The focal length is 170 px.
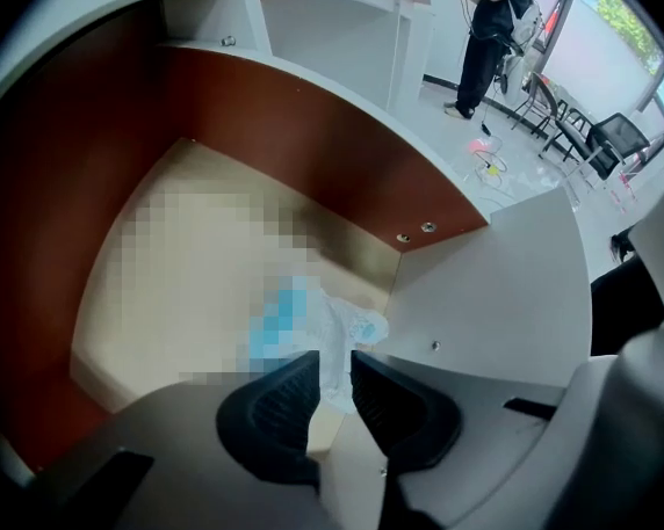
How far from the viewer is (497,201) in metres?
0.765

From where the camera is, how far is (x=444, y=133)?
993 mm

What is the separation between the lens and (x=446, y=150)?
92.1cm

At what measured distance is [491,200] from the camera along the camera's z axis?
2.526 feet

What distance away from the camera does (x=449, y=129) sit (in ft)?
3.354

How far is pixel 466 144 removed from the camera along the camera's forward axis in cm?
95.3

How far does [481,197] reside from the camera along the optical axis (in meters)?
0.777

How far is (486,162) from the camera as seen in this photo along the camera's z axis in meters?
0.878
